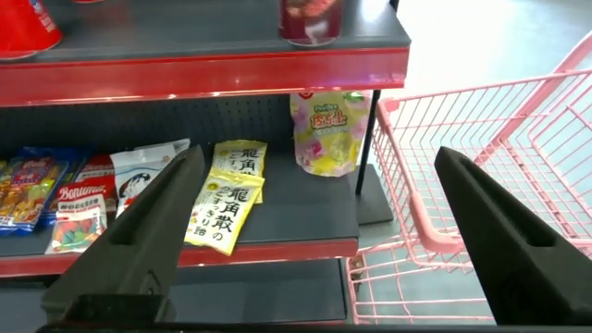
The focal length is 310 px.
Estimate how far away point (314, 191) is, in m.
0.700
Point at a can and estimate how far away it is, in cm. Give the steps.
Position in the image: (311, 18)
Edges: (280, 23), (340, 23)
Apparent size = 340 - 280 = 60 px
Real size: about 5.7 cm
Depth = focal length * real size / apparent size = 310 * 5.7 / 60 = 29.4 cm
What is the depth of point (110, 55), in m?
0.298
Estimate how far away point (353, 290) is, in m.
0.911
